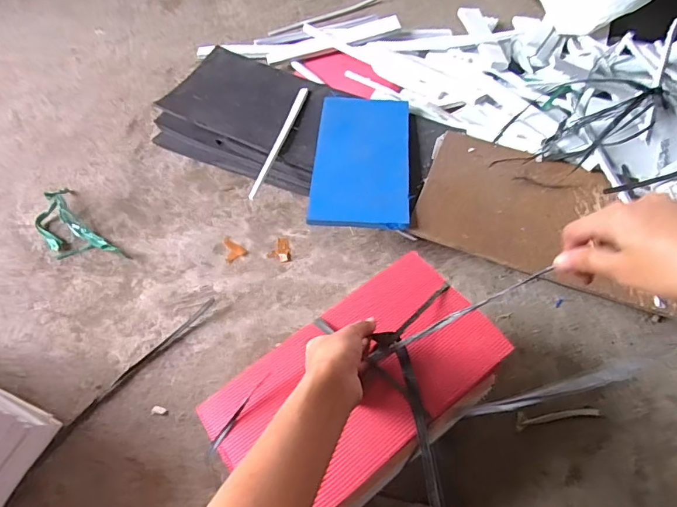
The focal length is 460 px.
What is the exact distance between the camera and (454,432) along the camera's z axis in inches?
22.41

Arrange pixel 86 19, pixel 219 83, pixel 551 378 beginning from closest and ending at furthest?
pixel 551 378
pixel 219 83
pixel 86 19

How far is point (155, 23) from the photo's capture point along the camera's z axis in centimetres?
108.1

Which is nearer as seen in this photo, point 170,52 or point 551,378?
point 551,378

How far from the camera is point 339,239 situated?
0.740 m

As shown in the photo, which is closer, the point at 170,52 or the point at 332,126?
the point at 332,126

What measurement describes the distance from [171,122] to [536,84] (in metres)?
0.643

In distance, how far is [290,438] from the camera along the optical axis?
0.916 feet

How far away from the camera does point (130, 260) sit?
28.61 inches

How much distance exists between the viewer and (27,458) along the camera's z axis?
52.5 cm

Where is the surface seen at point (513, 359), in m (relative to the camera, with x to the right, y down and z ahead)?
(0.247, 0.150, 0.643)

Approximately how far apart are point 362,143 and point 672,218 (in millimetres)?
540

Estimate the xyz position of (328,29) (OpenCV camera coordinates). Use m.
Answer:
(-0.020, -0.474, 0.963)

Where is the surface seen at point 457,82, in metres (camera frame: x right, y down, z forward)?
(0.213, -0.307, 0.818)

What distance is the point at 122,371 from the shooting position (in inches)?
24.52

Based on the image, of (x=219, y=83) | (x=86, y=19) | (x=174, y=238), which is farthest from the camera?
(x=86, y=19)

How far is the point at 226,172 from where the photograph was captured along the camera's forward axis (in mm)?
810

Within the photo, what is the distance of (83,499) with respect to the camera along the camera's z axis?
0.534 meters

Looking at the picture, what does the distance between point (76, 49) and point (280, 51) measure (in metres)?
0.476

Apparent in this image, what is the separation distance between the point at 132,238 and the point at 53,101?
1.362 ft

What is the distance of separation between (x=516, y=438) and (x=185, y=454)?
41.3 cm

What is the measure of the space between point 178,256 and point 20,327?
24.0 cm

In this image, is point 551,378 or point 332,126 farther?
point 332,126
